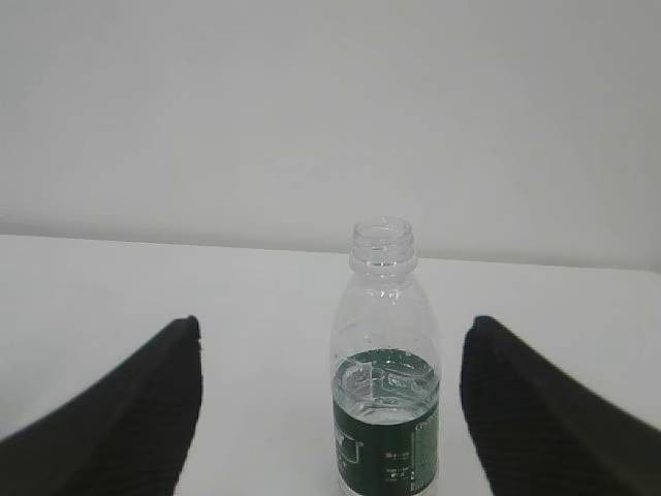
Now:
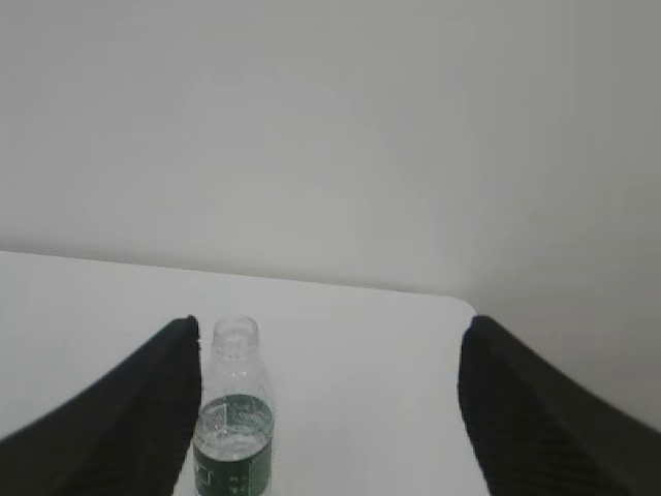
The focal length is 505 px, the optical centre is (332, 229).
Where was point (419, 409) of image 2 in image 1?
[632, 399]
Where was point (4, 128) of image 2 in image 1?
[128, 114]
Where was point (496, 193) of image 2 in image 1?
out of view
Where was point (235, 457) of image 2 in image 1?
[394, 422]
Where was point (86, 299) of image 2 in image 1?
[209, 284]
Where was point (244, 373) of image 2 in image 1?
[397, 294]
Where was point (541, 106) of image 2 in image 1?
out of view
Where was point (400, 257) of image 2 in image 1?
[568, 224]
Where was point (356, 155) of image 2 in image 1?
[503, 92]
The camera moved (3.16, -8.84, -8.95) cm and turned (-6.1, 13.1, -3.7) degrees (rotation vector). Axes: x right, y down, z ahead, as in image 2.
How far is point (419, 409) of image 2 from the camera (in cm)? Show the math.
Match in image 1: (632, 399)
Lens distortion: small
Without the rotation = (632, 399) rotated by (6.1, -13.1, 3.7) degrees = (478, 341)
Disparity in y = 341 - 409 = -68 px
Pixels from centre = 341 - 229 = 112 px
Depth = (focal length * move down - pixels from centre * move ahead) / disparity = (505 * (-8.84) - 112 * (-8.95)) / (-68) = (-4464.2 - (-1002.4)) / (-68) = -3461.8 / (-68) = 50.9 cm
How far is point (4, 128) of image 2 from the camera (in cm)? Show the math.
Match in image 1: (128, 114)
Lens distortion: small
Without the rotation = (128, 114) rotated by (6.1, -13.1, 3.7) degrees = (-22, 16)
Disparity in y = 16 - 128 = -112 px
Pixels from centre = 16 - 229 = -213 px
Depth = (focal length * move down - pixels from centre * move ahead) / disparity = (505 * (-8.84) - (-213) * (-8.95)) / (-112) = (-4464.2 - 1906.35) / (-112) = -6370.55 / (-112) = 56.9 cm
